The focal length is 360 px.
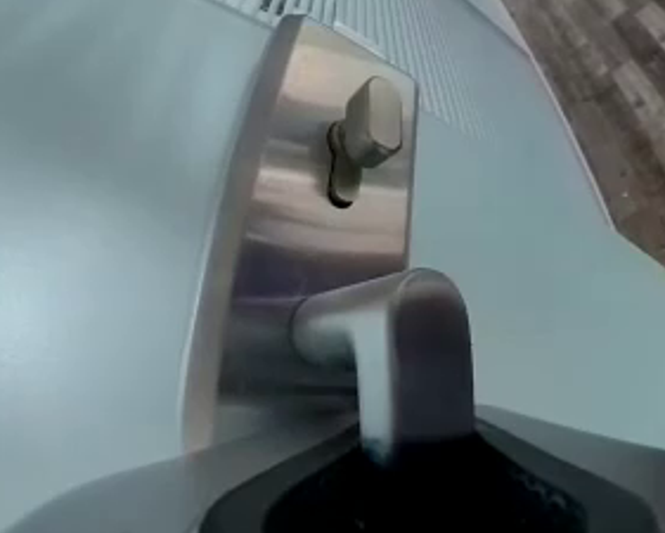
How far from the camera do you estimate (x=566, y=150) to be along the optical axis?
0.900 metres

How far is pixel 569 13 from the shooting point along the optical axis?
1.040 m

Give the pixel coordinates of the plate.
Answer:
(282, 221)

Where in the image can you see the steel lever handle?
(415, 363)

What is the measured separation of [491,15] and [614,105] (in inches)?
25.31

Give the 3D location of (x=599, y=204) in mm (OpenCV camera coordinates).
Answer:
(791, -176, 866)

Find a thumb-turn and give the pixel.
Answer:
(370,126)

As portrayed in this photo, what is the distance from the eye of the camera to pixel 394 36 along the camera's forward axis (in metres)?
0.613

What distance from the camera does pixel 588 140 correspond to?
93.6 centimetres

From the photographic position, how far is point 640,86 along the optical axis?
0.782 m

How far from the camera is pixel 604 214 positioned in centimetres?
85.0

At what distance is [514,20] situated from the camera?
1309 mm

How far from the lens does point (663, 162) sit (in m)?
0.712

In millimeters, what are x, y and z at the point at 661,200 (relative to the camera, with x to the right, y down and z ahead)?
(895, -170, 713)
